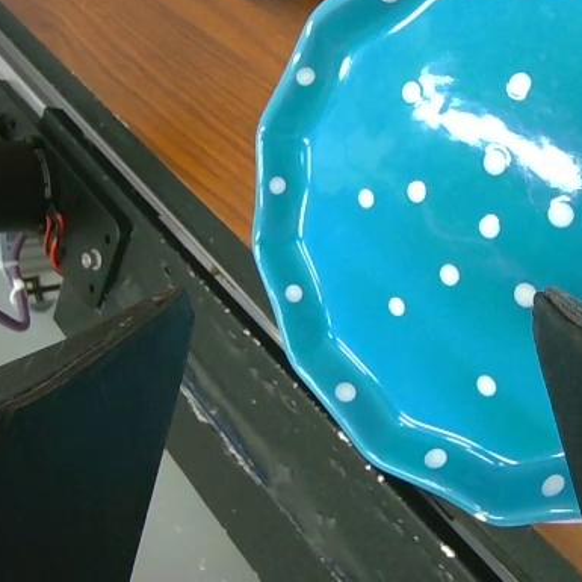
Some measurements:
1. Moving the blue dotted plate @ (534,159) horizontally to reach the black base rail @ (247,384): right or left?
Left
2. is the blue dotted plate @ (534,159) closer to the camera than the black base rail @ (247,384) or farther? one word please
Closer
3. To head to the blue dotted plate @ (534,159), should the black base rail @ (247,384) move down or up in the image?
Up
